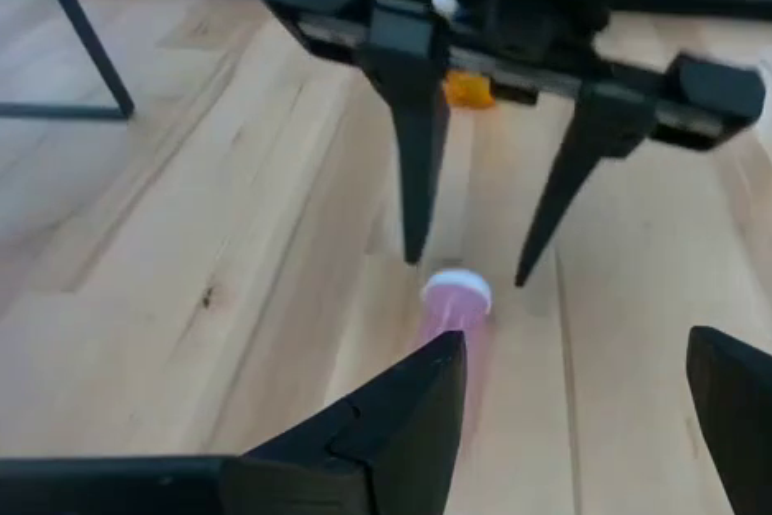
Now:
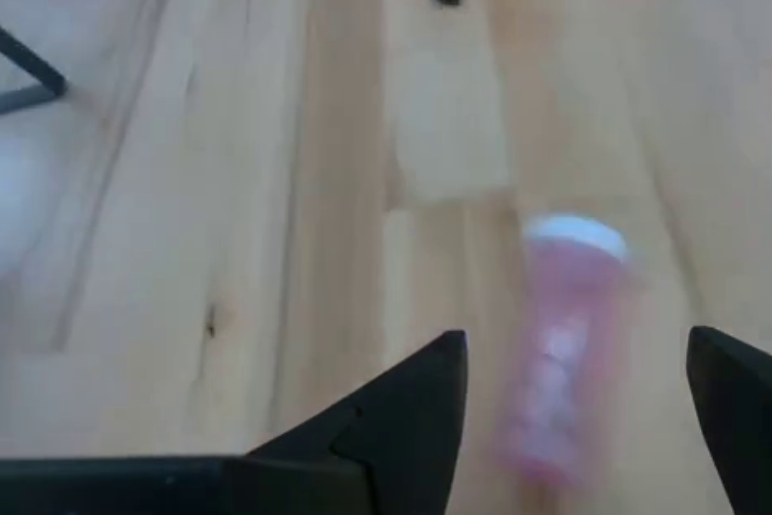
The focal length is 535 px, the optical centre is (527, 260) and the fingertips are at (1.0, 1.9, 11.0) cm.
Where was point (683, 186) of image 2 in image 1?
[571, 273]
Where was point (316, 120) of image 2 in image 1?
[329, 183]
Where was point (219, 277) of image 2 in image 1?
[223, 268]
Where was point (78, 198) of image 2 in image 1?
[120, 191]
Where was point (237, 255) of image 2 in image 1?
[242, 257]
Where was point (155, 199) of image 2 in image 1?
[185, 206]
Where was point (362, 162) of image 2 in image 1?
[357, 218]
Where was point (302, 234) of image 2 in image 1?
[297, 253]
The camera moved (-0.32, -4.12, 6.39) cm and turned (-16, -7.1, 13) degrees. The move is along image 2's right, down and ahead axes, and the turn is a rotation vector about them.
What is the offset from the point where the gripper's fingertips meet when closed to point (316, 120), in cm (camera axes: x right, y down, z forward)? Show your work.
Match in image 1: (329, 183)
Lens distortion: small
Without the rotation = (329, 183) rotated by (16, 7.1, -13) degrees = (361, 70)
Parallax in y = 70 − 120 = -50 px
Pixels from centre = 70 − 260 = -190 px
Depth = (focal length × move down − pixels from centre × move ahead) ÷ parallax = (535 × (-4.12) − (-190) × 6.39) ÷ (-50) = (-2204.2 − (-1214.1)) ÷ (-50) = -990.1 ÷ (-50) = 19.8 cm
Right of the camera = (x − centre x) × depth ÷ focal length = (316 − 527) × 19.8 ÷ 535 = -7.8 cm
Down from the camera = (y − centre y) × depth ÷ focal length = (120 − 260) × 19.8 ÷ 535 = -5.2 cm
Offset = (right, down, depth) − fingertips = (-7.8, -5.2, 19.8) − (1.0, 1.9, 11.0) = (-8.8, -7.1, 8.8) cm
Would closing now pinch that exact spot? no
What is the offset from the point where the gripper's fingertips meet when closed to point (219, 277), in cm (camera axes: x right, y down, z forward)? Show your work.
Match in image 1: (223, 268)
Lens distortion: small
Without the rotation = (223, 268) rotated by (16, 7.1, -13) degrees = (293, 180)
Parallax in y = 180 − 277 = -97 px
Pixels from centre = 180 − 260 = -80 px
Depth = (focal length × move down − pixels from centre × move ahead) ÷ parallax = (535 × (-4.12) − (-80) × 6.39) ÷ (-97) = (-2204.2 − (-511.2)) ÷ (-97) = -1693 ÷ (-97) = 17.5 cm
Right of the camera = (x − centre x) × depth ÷ focal length = (219 − 527) × 17.5 ÷ 535 = -10.1 cm
Down from the camera = (y − centre y) × depth ÷ focal length = (277 − 260) × 17.5 ÷ 535 = 0.6 cm
Offset = (right, down, depth) − fingertips = (-10.1, 0.6, 17.5) − (1.0, 1.9, 11.0) = (-11.1, -1.3, 6.5) cm
Would closing now pinch that exact spot? no
